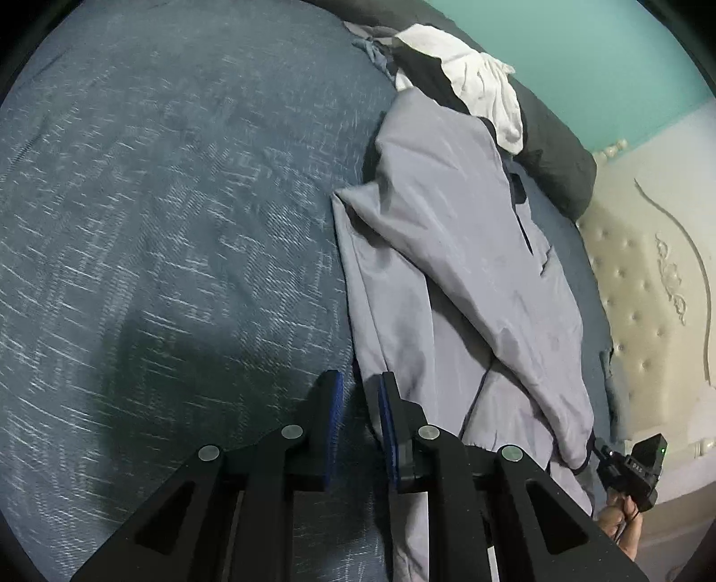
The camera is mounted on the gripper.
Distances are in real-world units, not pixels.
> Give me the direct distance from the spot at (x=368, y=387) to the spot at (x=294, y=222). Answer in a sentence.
It's about 3.5 inches.
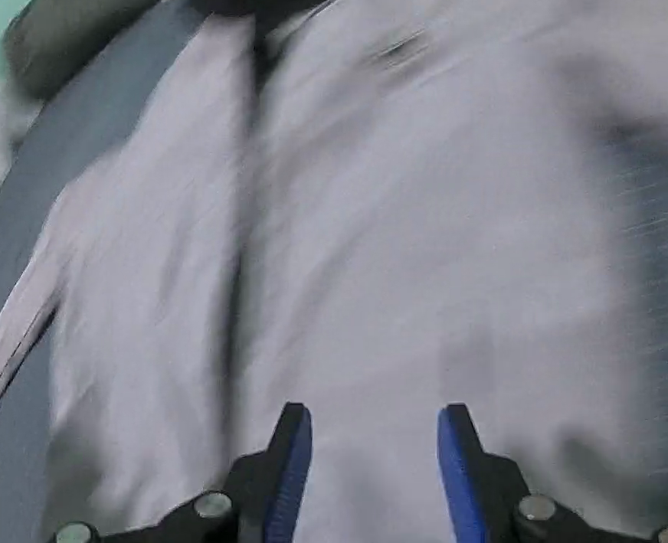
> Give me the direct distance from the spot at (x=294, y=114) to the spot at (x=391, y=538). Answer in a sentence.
It's about 10.7 inches.
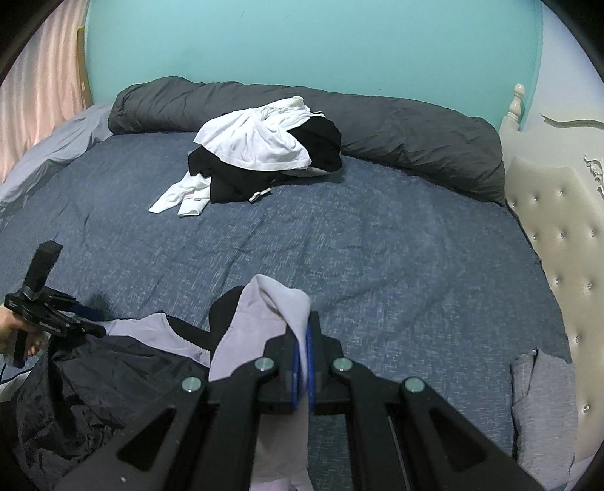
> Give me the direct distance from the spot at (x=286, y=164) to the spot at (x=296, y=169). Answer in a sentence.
It's about 1.3 inches.
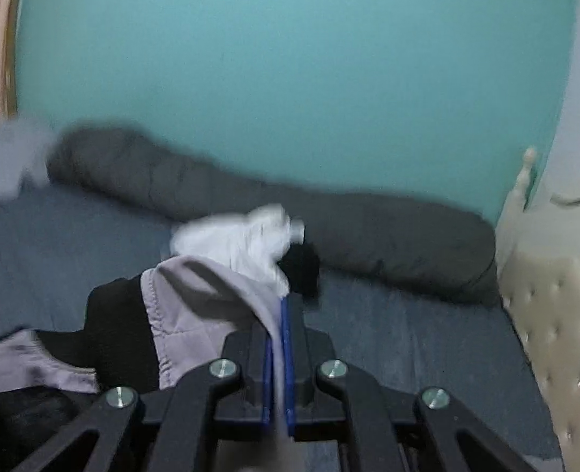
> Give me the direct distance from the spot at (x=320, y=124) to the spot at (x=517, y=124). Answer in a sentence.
It's about 31.6 inches.
